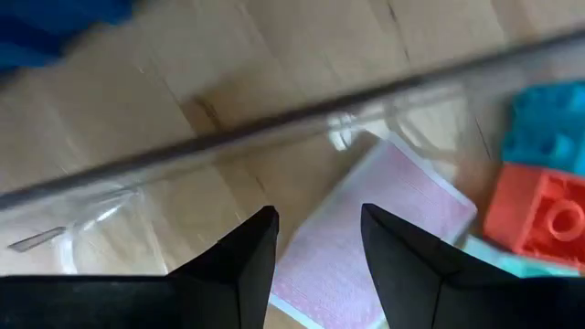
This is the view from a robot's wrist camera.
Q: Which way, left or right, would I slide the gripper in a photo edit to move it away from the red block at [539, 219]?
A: left
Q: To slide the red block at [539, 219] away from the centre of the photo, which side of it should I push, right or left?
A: left
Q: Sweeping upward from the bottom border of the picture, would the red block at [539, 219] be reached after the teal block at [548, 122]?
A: no
